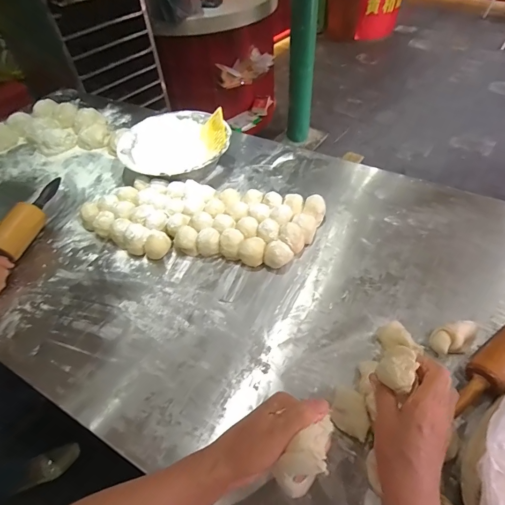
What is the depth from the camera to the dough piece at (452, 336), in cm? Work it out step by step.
Edge pixels: (428, 341), (476, 334)
Physical size across the view ≈ 7.8 cm
Apparent size = √((476 - 428)² + (341 - 334)²) = 49 px
Focal length ≈ 340 px
Distance from the camera = focal length · physical size / apparent size = 340 · 7.8 / 49 = 54.1 cm
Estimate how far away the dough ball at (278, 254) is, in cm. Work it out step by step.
Edge pixels: (264, 264), (288, 245)
Physical size across the view ≈ 5.8 cm
Apparent size = √((288 - 264)² + (264 - 245)²) = 31 px
Distance from the camera = focal length · physical size / apparent size = 340 · 5.8 / 31 = 63.6 cm
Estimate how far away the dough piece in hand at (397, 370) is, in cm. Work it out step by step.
Edge pixels: (408, 347), (389, 388)
Physical size across the view ≈ 4.9 cm
Apparent size = √((408 - 389)² + (388 - 347)²) = 45 px
Distance from the camera = focal length · physical size / apparent size = 340 · 4.9 / 45 = 37.0 cm
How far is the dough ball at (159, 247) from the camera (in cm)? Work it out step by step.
Edge pixels: (156, 230), (156, 260)
Physical size across the view ≈ 6.2 cm
Apparent size = 260 - 230 = 30 px
Distance from the camera = focal length · physical size / apparent size = 340 · 6.2 / 30 = 70.3 cm
